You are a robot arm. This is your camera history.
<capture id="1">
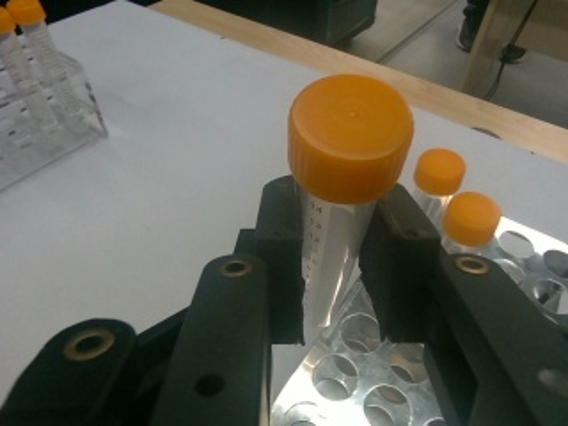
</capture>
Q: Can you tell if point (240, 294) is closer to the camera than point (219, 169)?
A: Yes.
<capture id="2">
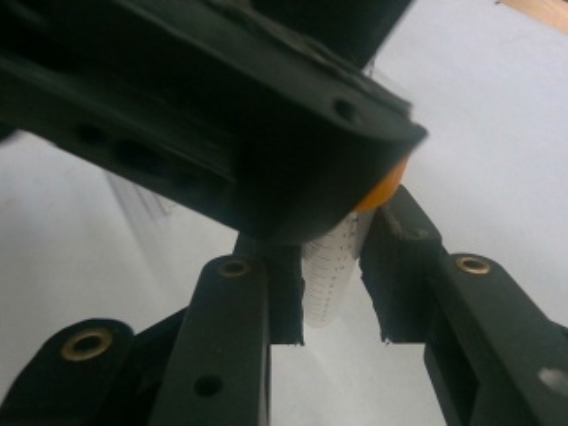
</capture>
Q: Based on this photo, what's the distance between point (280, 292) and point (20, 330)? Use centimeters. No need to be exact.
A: 17 centimeters.
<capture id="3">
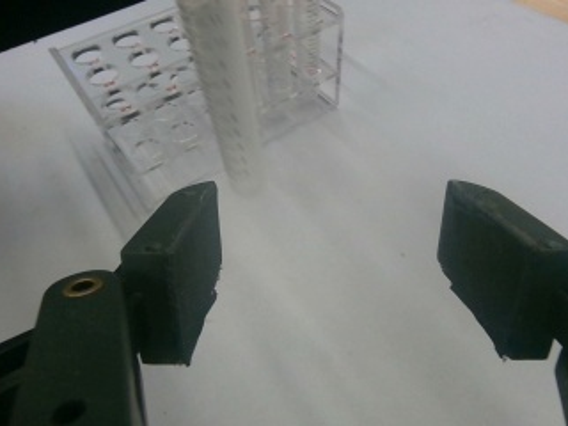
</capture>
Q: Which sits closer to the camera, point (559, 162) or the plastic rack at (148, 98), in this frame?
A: The plastic rack at (148, 98).
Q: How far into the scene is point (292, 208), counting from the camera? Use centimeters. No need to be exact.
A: 24 centimeters.
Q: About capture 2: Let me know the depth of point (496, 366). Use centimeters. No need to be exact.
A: 6 centimeters.
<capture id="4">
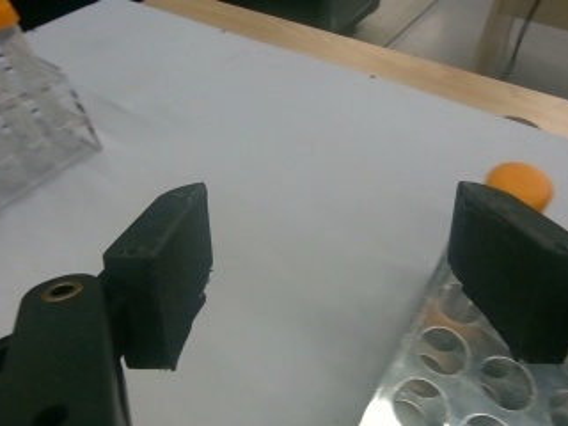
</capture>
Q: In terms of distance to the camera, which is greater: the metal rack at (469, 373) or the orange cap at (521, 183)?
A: The metal rack.
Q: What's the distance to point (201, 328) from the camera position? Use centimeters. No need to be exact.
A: 23 centimeters.
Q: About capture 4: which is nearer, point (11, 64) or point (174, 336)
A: Point (174, 336).
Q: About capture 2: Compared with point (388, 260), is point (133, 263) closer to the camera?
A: No.
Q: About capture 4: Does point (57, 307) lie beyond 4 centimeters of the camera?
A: Yes.
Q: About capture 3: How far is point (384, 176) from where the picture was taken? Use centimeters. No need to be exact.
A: 24 centimeters.
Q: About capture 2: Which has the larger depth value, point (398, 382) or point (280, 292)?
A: Point (398, 382).
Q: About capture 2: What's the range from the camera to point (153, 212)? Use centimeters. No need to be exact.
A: 24 centimeters.
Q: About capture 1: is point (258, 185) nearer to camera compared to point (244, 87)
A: Yes.
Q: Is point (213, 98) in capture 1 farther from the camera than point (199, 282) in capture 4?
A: Yes.
